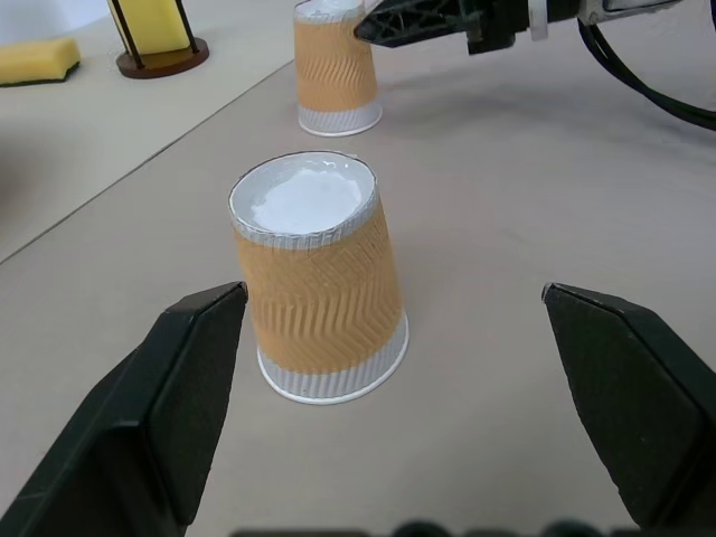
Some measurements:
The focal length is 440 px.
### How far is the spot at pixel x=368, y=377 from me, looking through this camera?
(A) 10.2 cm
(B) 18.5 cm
(B)

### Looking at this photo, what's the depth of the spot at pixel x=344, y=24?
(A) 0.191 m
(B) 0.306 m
(B)

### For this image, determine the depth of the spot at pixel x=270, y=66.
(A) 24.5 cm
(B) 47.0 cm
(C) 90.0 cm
(B)

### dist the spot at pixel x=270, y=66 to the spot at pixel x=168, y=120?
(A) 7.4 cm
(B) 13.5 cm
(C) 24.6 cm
(B)

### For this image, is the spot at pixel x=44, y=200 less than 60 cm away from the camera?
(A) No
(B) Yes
(B)

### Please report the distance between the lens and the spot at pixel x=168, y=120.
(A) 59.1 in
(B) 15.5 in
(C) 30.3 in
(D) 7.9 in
(B)

